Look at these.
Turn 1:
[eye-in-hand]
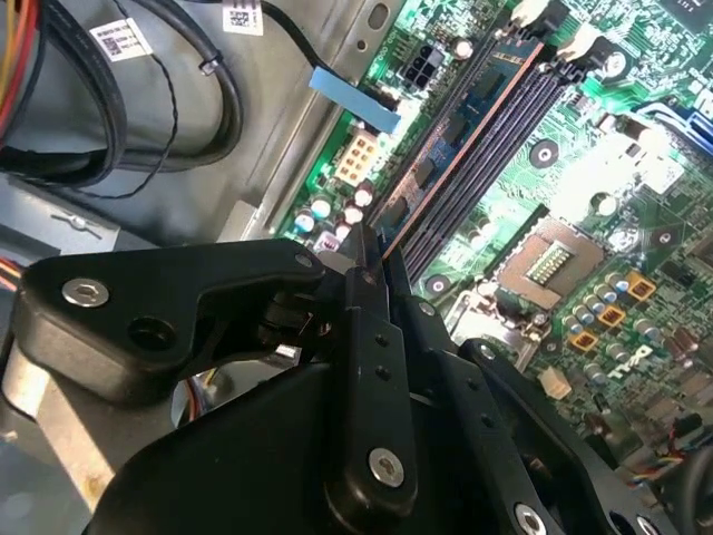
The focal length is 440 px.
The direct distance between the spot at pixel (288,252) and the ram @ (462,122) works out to 87 mm.
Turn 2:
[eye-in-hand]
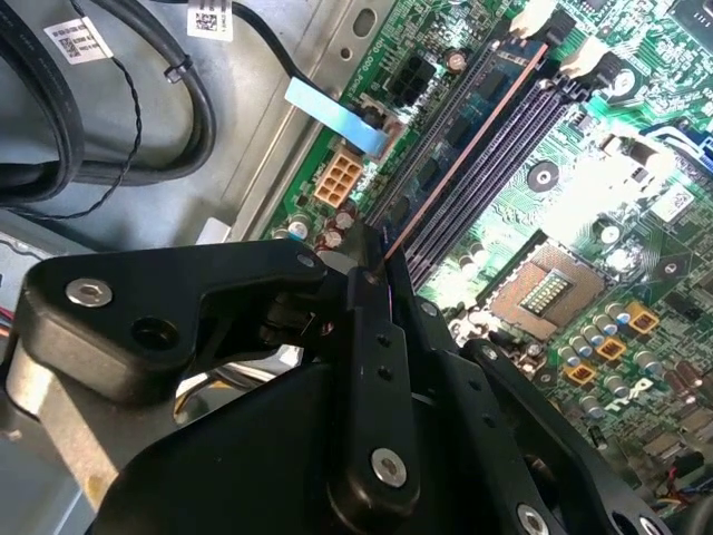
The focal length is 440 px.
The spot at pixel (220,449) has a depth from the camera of 62 mm.
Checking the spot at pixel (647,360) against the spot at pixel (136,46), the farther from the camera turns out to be the spot at pixel (647,360).
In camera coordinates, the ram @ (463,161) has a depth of 158 mm.
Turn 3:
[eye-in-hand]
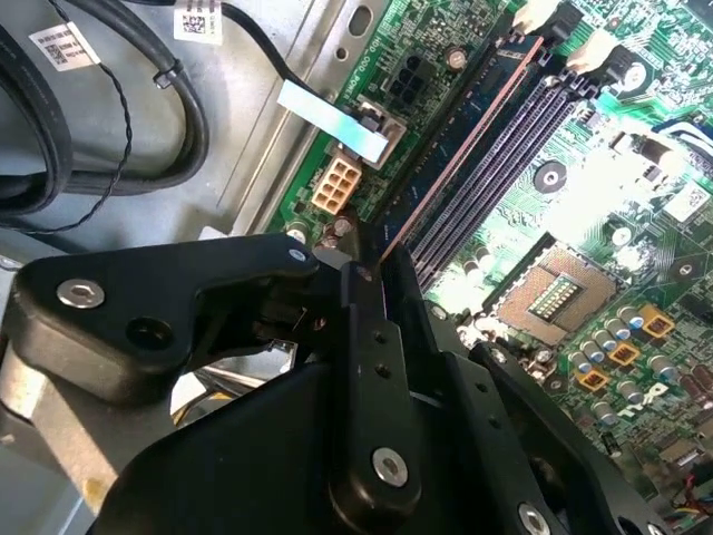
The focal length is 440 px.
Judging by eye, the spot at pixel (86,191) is 162 mm from the camera.
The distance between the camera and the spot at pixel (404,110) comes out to 146 mm.
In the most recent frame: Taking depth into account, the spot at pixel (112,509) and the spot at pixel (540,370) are 191 mm apart.
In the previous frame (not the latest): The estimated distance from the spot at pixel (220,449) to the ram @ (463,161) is 130 mm.
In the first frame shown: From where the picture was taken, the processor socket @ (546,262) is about 207 mm away.
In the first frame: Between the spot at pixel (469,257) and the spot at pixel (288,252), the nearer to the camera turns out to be the spot at pixel (288,252).
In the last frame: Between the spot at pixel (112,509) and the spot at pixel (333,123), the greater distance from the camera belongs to the spot at pixel (333,123).
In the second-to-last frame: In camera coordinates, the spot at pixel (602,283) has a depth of 189 mm.
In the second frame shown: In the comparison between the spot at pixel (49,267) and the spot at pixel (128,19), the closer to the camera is the spot at pixel (49,267).
